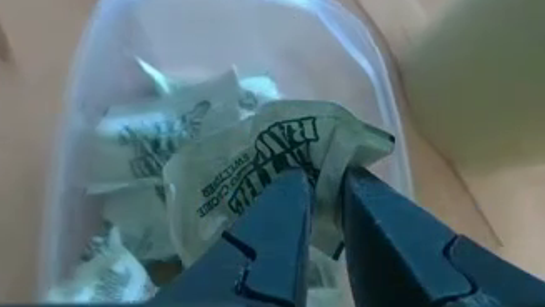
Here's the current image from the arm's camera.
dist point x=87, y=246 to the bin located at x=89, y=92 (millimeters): 44
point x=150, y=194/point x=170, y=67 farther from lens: point x=170, y=67
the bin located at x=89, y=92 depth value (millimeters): 160
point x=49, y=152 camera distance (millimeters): 172
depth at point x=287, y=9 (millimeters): 172
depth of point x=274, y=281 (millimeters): 65
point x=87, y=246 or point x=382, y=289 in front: point x=382, y=289
